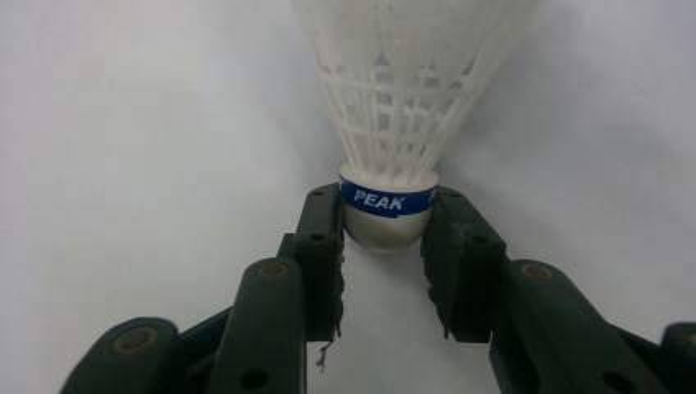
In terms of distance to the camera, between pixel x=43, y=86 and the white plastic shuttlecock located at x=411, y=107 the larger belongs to pixel x=43, y=86.
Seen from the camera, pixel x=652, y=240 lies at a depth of 12cm.
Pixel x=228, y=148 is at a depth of 12cm.
